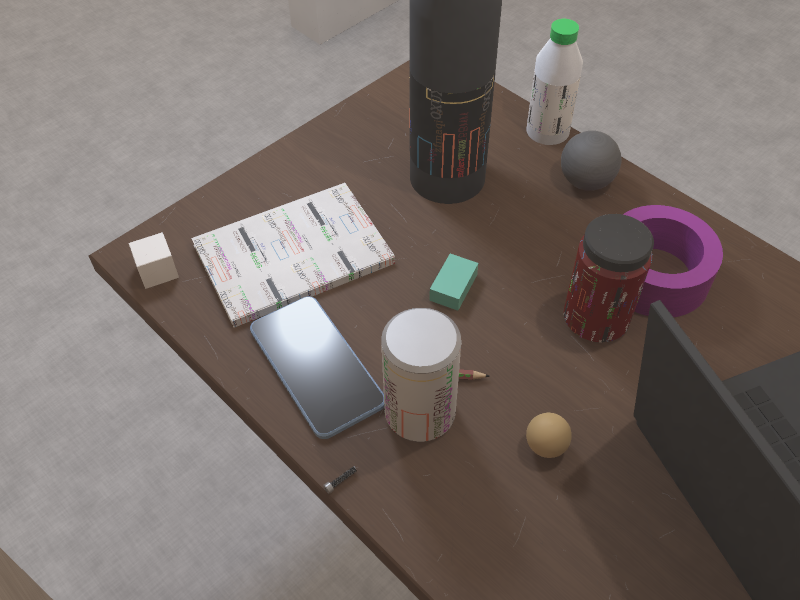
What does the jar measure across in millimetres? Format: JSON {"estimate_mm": 63}
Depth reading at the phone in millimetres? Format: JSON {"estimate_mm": 803}
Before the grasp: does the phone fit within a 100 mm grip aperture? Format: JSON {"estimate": true}
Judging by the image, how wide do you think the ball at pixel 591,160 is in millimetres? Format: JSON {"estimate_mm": 64}
